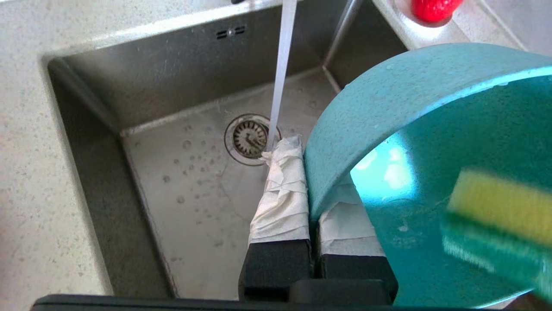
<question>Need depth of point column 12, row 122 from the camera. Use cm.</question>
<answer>Approx. 30.4 cm.</answer>
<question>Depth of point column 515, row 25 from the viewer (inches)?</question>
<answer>Approx. 18.5 in.</answer>
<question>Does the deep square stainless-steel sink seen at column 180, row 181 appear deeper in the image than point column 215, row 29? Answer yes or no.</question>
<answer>Yes.</answer>
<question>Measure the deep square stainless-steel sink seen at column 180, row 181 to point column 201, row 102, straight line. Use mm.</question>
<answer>Approx. 169 mm.</answer>
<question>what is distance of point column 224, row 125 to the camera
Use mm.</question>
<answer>Approx. 588 mm.</answer>
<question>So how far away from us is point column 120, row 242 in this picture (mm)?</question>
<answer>Approx. 347 mm.</answer>
